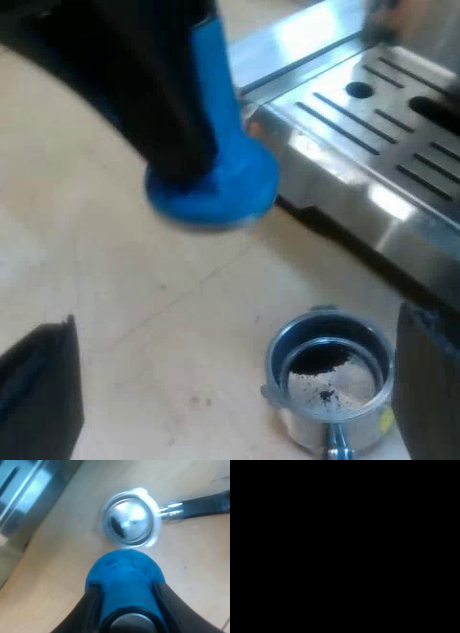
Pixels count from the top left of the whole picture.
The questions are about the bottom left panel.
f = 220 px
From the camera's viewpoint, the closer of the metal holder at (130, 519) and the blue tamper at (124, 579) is the blue tamper.
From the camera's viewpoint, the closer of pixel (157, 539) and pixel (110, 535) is pixel (110, 535).
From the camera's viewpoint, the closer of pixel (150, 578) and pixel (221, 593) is pixel (150, 578).
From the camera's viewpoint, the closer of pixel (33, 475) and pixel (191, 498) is pixel (33, 475).
